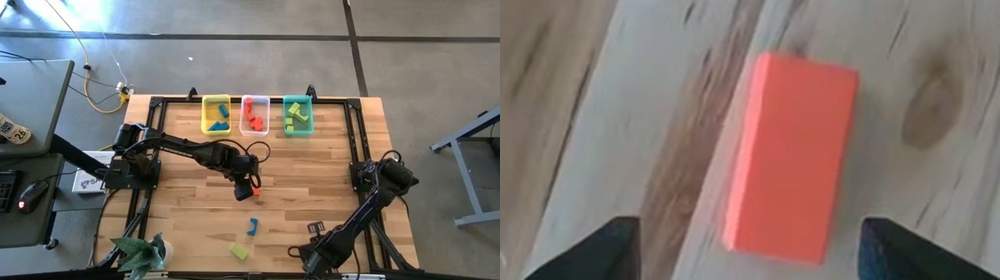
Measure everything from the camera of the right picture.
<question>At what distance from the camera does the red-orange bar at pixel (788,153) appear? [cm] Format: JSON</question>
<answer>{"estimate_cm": 19.1}</answer>
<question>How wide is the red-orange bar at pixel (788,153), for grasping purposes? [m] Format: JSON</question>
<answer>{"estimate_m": 0.031}</answer>
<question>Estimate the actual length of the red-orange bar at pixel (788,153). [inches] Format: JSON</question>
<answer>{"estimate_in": 2.4}</answer>
